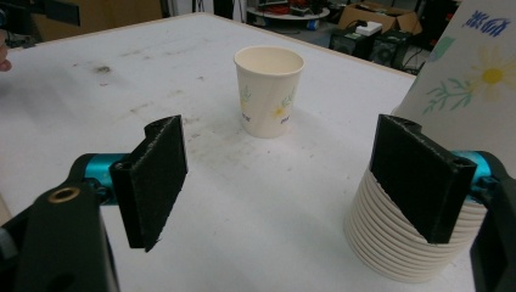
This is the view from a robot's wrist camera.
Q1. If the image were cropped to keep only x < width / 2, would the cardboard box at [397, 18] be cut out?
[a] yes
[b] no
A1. a

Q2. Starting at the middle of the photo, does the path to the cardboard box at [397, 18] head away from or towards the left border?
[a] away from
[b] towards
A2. a

